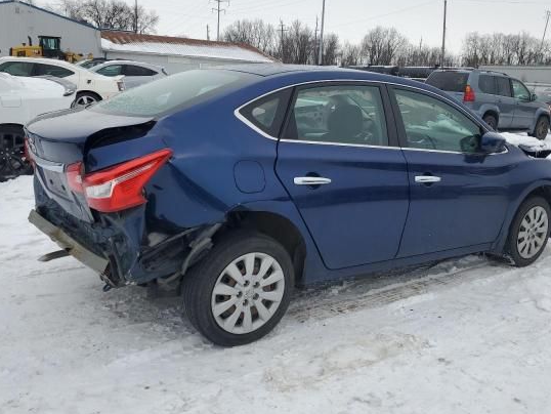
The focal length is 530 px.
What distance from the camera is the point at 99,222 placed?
2938mm

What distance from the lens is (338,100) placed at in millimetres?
3557

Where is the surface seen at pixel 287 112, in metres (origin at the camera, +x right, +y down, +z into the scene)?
(0.07, -0.59, 3.28)

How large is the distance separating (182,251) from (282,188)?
679mm

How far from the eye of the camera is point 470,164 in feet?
13.4

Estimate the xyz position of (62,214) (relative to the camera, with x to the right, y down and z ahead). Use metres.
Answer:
(-1.35, 0.05, 3.41)

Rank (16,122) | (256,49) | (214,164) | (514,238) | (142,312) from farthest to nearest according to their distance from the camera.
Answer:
(256,49) → (16,122) → (514,238) → (142,312) → (214,164)

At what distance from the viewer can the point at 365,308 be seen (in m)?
3.83

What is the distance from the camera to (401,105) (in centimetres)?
380

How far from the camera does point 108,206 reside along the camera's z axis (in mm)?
2763

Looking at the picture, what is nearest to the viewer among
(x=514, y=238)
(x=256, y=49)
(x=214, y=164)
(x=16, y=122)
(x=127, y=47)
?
(x=214, y=164)

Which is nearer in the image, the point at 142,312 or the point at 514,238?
the point at 142,312

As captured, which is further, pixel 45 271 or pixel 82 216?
pixel 45 271

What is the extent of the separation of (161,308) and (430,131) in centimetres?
234

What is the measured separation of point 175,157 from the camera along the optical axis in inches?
112

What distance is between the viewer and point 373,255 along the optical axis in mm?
3679

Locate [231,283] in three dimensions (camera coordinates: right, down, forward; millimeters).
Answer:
(-254, 447, 3125)

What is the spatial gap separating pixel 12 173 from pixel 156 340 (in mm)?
4806

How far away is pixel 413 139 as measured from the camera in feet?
12.5

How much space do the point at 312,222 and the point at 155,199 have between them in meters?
1.00

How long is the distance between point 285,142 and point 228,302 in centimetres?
101

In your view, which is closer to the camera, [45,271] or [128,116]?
[128,116]

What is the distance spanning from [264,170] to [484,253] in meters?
2.89
